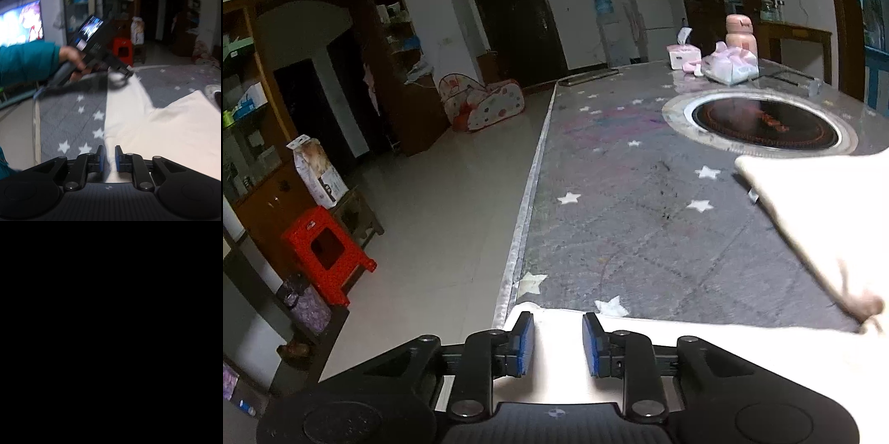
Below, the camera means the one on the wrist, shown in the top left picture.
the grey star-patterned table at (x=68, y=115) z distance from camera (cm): 24.7
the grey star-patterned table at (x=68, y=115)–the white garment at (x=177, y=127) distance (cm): 21.9
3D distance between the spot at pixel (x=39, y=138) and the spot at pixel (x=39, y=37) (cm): 185.9
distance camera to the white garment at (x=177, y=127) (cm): 22.2
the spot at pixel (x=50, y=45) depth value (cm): 21.9
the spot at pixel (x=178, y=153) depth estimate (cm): 18.2
